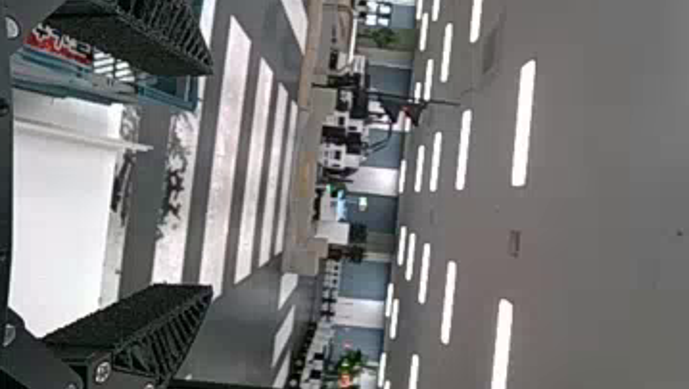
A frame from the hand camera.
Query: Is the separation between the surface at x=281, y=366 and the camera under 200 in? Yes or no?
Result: no
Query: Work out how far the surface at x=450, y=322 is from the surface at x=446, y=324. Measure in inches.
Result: 7.4 in
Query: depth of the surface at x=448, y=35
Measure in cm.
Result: 850.6 cm
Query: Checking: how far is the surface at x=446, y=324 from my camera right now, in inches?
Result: 249.3 in
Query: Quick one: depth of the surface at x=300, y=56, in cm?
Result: 610.0 cm
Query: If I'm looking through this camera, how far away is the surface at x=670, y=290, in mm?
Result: 2001 mm
